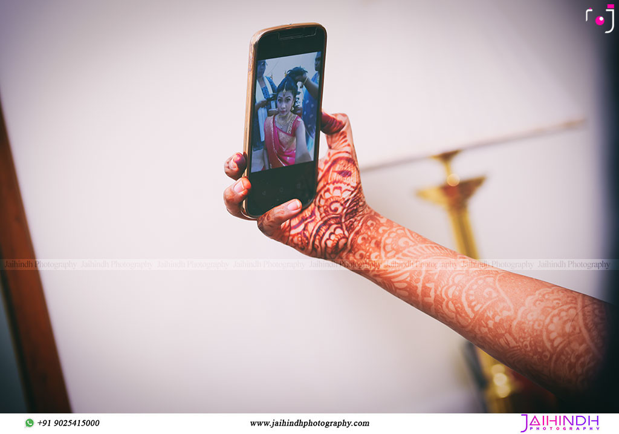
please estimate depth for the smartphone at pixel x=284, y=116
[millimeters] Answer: Its depth is about 322 millimeters.
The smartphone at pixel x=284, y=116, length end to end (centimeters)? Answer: Somewhere around 13.3 centimeters.
